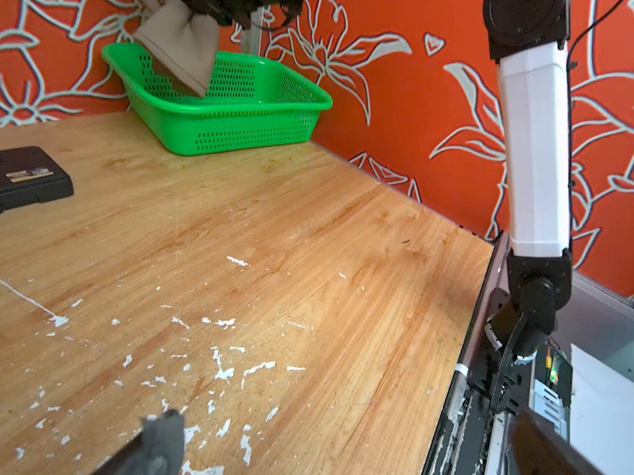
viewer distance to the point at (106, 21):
0.591m.
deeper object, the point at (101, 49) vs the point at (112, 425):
The point at (101, 49).
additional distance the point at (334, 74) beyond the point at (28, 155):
0.295m.
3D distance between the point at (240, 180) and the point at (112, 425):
0.373m.
